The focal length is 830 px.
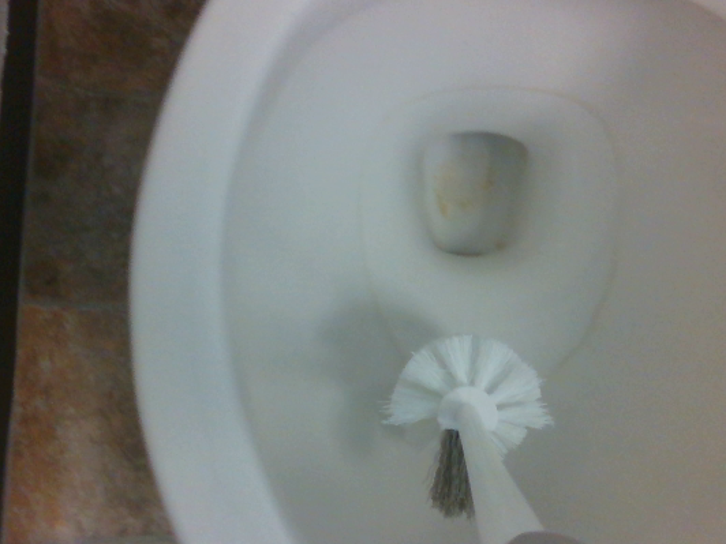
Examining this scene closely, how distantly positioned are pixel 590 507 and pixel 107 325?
1.417ft

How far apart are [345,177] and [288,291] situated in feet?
0.294

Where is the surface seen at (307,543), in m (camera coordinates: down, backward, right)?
(0.113, -0.345, -0.023)

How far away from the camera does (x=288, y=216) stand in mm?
429

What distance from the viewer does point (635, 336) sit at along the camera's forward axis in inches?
18.80

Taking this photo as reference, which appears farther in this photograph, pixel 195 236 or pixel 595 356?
pixel 595 356

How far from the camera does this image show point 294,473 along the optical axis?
386 mm

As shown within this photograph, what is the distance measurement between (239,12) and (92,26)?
44.8 cm

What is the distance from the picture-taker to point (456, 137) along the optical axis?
23.59 inches

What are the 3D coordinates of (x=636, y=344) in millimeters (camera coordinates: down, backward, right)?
(41, -474, 155)

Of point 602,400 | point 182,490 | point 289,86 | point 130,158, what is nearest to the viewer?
point 182,490

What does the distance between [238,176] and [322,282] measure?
111 mm

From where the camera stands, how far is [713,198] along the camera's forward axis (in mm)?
458

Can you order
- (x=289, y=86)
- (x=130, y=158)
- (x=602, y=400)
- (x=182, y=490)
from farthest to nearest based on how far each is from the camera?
(x=130, y=158)
(x=602, y=400)
(x=289, y=86)
(x=182, y=490)

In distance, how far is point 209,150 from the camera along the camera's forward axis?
350mm

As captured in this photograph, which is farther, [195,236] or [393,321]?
[393,321]

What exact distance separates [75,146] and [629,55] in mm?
478

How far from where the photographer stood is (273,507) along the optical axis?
0.332 metres

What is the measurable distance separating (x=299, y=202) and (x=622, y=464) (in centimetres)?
22.0

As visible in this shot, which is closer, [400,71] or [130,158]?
[400,71]

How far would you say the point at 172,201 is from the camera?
0.346 metres

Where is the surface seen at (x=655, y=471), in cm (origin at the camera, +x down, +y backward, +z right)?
(10.2, -42.9, 15.0)

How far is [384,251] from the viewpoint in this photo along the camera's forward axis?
1.707ft
